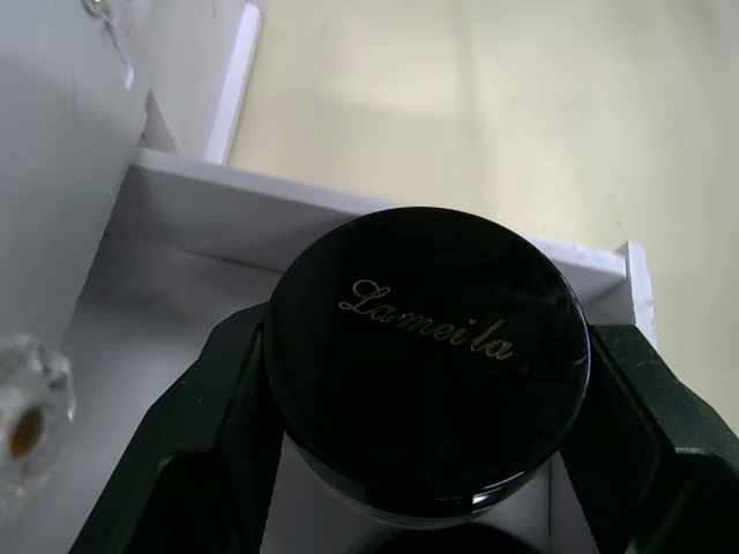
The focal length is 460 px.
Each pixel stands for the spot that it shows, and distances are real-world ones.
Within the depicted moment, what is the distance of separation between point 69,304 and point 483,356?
6.6 cm

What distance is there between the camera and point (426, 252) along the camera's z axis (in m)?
0.077

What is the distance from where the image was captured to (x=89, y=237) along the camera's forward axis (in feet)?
0.255

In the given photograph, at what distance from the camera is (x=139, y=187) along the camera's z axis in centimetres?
10.2

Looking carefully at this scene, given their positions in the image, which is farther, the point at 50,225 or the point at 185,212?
the point at 185,212

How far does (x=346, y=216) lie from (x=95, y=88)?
5.0cm

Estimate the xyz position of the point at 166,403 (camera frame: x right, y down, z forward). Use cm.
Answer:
(-2.8, 1.8, 6.2)

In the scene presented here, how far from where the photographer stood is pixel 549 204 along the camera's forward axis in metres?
0.167

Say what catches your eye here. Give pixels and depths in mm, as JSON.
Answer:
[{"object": "round black compact", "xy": [428, 346], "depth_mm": 69}]

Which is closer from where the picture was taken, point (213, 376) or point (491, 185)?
point (213, 376)

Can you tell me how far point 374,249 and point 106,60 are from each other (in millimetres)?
57

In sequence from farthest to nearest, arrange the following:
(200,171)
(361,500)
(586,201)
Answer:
(586,201), (200,171), (361,500)

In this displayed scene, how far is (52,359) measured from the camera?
0.066m

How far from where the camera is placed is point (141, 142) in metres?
0.098

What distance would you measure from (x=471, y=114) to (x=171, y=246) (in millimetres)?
128

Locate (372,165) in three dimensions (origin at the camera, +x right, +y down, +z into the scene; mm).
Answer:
(1, -41, 172)

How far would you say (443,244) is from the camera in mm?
78

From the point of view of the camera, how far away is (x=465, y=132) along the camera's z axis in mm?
181
